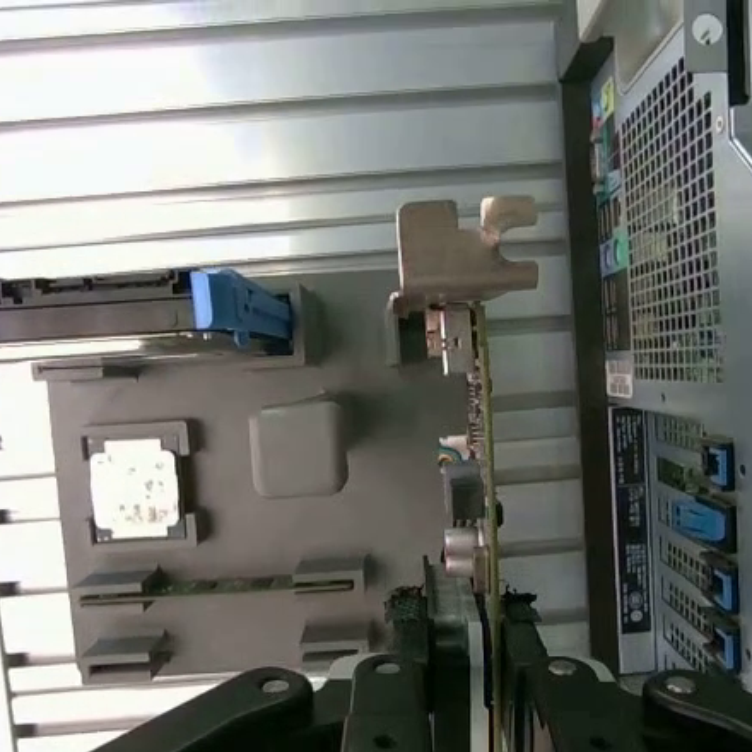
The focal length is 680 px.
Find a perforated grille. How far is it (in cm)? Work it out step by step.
Location: (667, 137)
Endpoints: (664, 78), (677, 380)
Size in pixels = √((677 - 664)² + (380 - 78)²) = 302 px
Real size ≈ 11.0 cm
Distance from the camera = focal length × real size / size in pixels = 680 × 11.0 / 302 = 24.8 cm
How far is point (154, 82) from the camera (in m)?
0.342
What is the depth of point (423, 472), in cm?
35.6
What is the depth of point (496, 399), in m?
0.359
